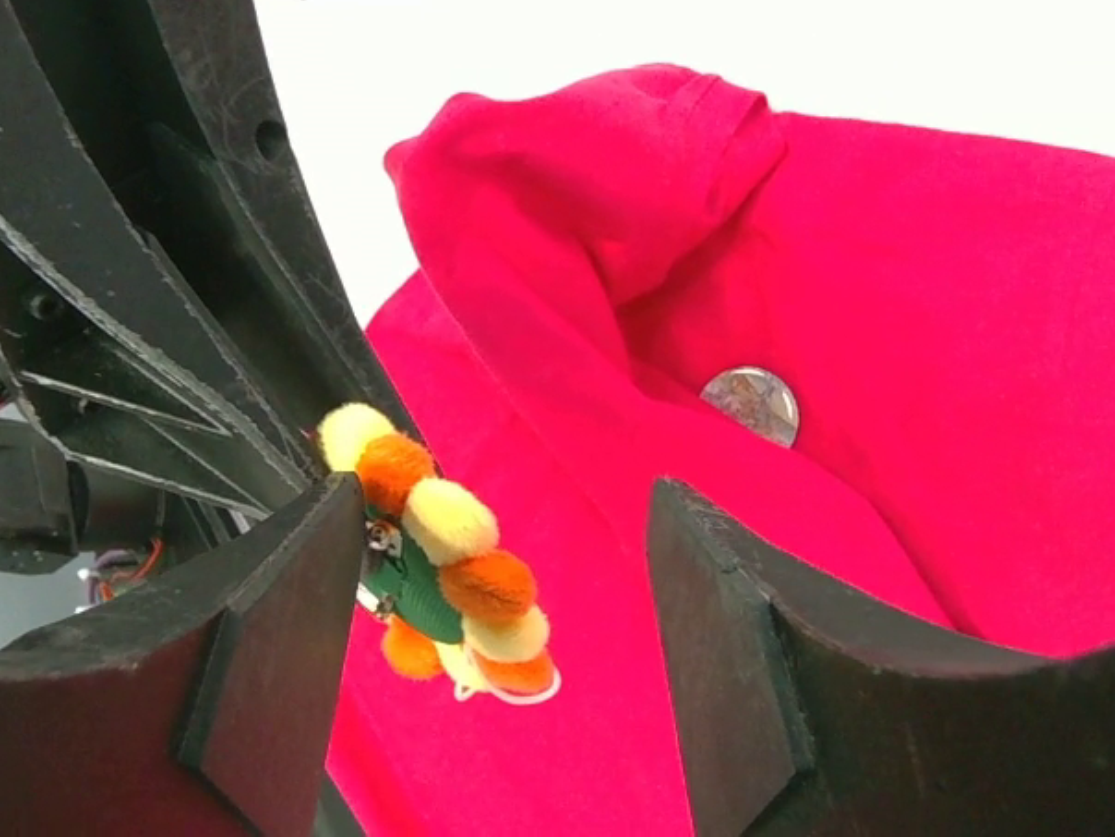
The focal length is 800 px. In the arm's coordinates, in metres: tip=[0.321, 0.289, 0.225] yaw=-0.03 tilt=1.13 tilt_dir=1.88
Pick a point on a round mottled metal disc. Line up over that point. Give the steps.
Round mottled metal disc: at (750, 394)
Going straight down, the gripper lands at: (502, 490)
Gap right in the picture ≈ -0.020 m (measured in the arm's xy plane; from this camera angle, the point appears right of the landing spot)
Gap up in the picture ≈ 0.045 m
Picture right, in the arm's axes = (cos(yaw), sin(yaw)) = (cos(-0.03), sin(-0.03)) = (1.000, -0.030)
Picture up, in the arm's axes = (-sin(yaw), cos(yaw)) = (0.030, 1.000)
Move = gap right × picture right + gap up × picture up = -0.020 × (1.000, -0.030) + 0.045 × (0.030, 1.000) = (-0.019, 0.046) m
New position = tip + move = (0.321, 0.289) + (-0.019, 0.046) = (0.302, 0.335) m
Distance to move = √((-0.019)² + 0.046²) = 0.050 m
Lined up to begin with (within 0.02 m)? 0.050 ≥ 0.02, so no
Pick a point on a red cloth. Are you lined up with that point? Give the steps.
Red cloth: at (1021, 309)
Going straight down, the gripper lands at: (502, 490)
Gap right in the picture ≈ 0.080 m
Gap up in the picture ≈ 0.068 m
Picture right, in the arm's axes = (cos(yaw), sin(yaw)) = (cos(-0.03), sin(-0.03)) = (1.000, -0.030)
Picture up, in the arm's axes = (-sin(yaw), cos(yaw)) = (0.030, 1.000)
Move = gap right × picture right + gap up × picture up = 0.080 × (1.000, -0.030) + 0.068 × (0.030, 1.000) = (0.082, 0.066) m
New position = tip + move = (0.321, 0.289) + (0.082, 0.066) = (0.403, 0.355) m
Distance to move = √(0.082² + 0.066²) = 0.105 m
Lined up (within 0.02 m)? 0.105 ≥ 0.02, so no
